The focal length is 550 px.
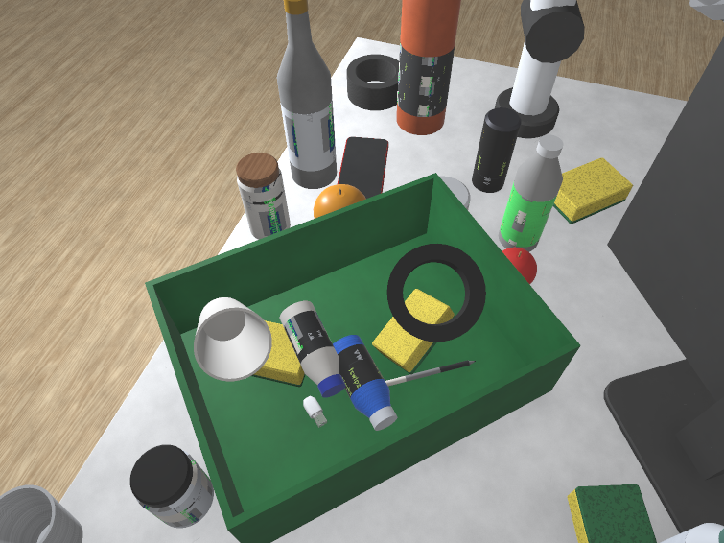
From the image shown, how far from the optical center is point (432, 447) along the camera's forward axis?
0.616 meters

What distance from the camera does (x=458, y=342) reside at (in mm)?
728

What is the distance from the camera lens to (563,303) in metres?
0.765

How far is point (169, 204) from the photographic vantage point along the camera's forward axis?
2.012 m

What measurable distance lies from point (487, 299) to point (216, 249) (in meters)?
1.335

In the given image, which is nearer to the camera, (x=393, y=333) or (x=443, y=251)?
(x=443, y=251)

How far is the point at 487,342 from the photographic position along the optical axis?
0.727 meters

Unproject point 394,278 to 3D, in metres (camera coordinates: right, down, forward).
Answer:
(0.037, 0.008, 0.629)

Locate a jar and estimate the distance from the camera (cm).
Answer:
(263, 194), 74.7 cm

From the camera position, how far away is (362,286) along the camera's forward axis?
0.782m

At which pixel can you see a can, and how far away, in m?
(496,149), 0.812 m

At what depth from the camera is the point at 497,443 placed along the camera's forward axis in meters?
0.651

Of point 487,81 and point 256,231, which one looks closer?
point 256,231

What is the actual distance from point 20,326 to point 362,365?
4.925 ft

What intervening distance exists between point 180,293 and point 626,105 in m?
0.868

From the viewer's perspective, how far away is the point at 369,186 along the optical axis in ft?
2.923

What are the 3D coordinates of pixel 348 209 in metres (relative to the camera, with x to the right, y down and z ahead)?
(-0.018, -0.080, 0.711)

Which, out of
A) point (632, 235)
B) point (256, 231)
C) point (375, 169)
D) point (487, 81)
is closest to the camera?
point (632, 235)

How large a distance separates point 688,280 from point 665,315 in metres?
0.066

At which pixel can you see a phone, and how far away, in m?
(364,164), 0.921 m
